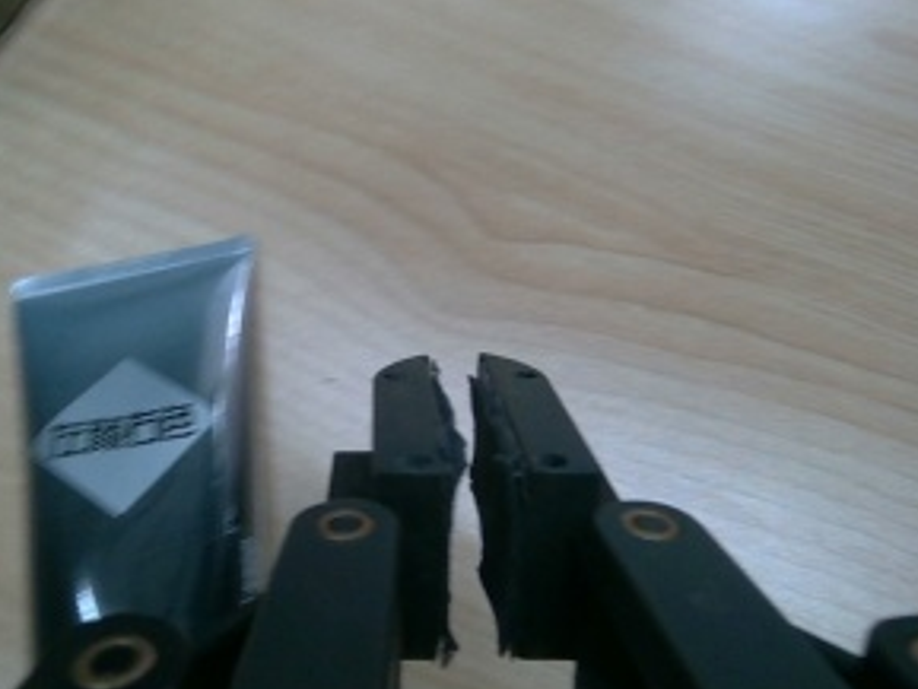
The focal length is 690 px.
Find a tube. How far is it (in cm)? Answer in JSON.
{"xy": [138, 455], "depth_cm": 14.4}
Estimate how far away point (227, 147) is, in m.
0.196
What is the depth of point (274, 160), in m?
0.194
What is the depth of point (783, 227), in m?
0.179
